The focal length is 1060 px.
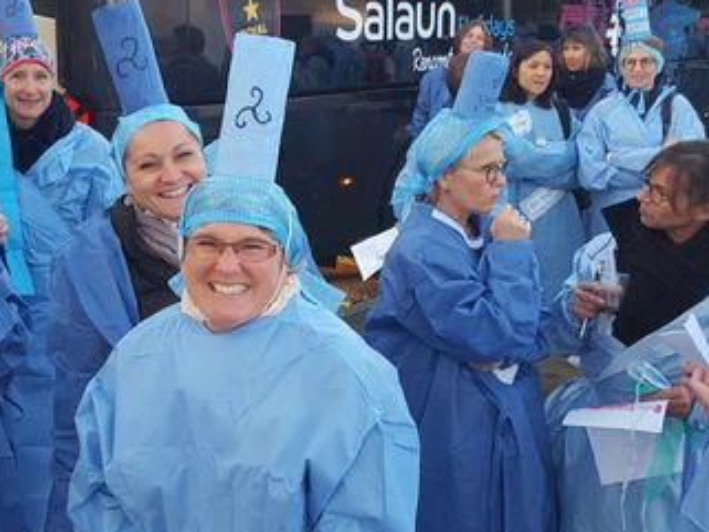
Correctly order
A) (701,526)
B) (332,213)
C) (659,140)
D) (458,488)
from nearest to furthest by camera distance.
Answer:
1. (701,526)
2. (458,488)
3. (659,140)
4. (332,213)

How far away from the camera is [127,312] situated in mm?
2433

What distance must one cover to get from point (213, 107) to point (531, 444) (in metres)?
3.88

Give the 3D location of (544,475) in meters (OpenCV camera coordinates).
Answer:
(0.49, 0.55, 2.85)

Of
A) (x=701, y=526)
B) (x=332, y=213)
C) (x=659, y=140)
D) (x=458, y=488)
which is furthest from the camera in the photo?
(x=332, y=213)

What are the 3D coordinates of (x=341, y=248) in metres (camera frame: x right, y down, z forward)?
(-0.10, -0.13, 7.56)

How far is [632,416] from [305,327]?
99 centimetres

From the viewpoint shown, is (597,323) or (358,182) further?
(358,182)

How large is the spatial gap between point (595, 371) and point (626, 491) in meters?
0.37

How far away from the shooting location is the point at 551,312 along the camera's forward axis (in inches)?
122

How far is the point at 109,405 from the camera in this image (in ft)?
6.28

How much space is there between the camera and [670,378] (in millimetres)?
2662

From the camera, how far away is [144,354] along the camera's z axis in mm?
1858

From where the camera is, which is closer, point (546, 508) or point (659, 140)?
point (546, 508)

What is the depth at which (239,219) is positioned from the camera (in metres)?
1.78

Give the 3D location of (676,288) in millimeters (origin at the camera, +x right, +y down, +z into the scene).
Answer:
(864, 57, 2925)

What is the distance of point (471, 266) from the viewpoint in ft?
8.87

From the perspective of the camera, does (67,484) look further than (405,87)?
No

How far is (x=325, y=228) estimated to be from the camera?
285 inches

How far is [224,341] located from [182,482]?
0.81 feet

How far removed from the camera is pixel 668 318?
116 inches

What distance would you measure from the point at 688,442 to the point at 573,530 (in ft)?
1.29

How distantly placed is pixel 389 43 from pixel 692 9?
16.1 ft
